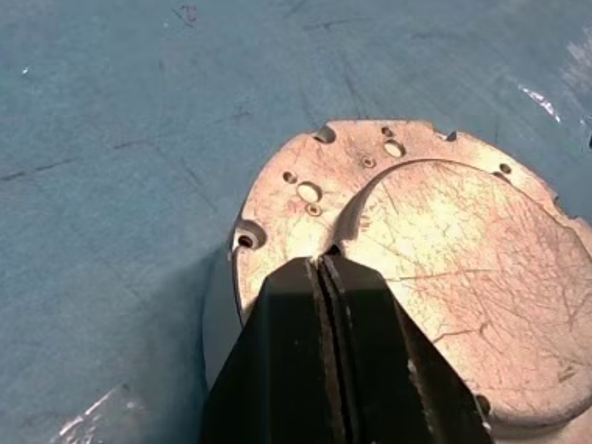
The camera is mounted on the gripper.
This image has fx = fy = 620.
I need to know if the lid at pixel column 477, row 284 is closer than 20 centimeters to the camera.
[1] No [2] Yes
2
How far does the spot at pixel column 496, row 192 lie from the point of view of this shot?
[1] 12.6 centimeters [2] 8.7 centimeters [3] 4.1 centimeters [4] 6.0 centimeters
1
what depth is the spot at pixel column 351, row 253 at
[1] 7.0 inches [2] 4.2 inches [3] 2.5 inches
2
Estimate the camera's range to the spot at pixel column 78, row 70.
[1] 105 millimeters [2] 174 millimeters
2
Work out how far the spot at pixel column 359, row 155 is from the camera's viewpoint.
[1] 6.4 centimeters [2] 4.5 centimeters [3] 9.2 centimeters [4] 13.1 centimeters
4
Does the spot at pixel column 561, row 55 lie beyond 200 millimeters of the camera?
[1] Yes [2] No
1
